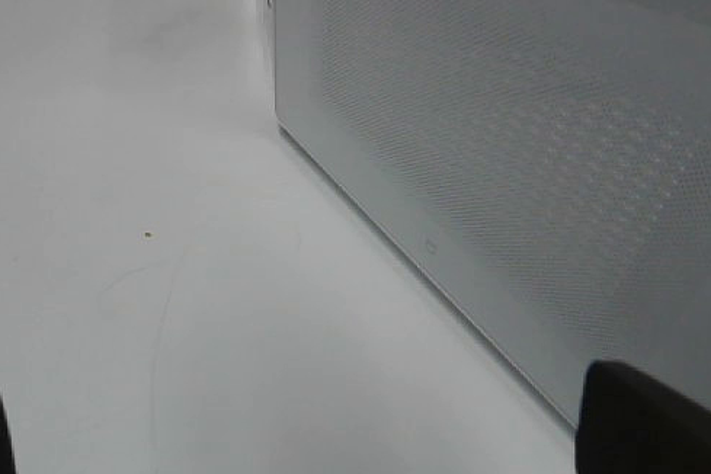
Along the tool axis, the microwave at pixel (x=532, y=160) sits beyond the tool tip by 20.9 centimeters.
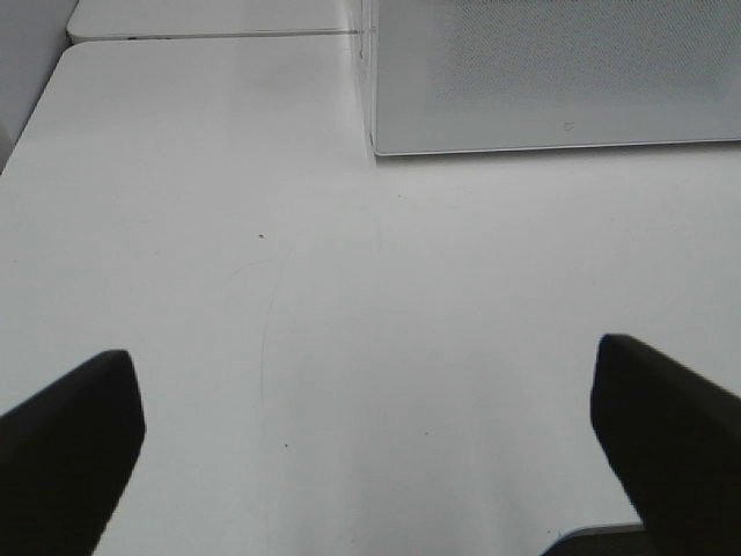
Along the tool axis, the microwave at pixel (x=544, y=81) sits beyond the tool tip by 40.2 centimeters.
